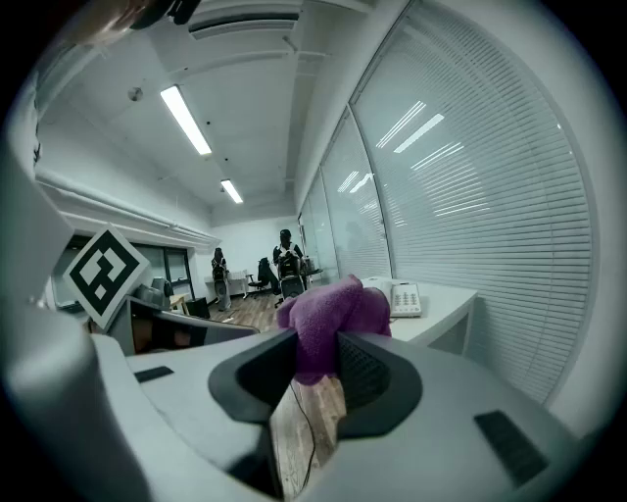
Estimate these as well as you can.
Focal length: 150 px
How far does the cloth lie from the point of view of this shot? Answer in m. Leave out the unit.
0.096

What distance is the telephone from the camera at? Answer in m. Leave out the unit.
0.510

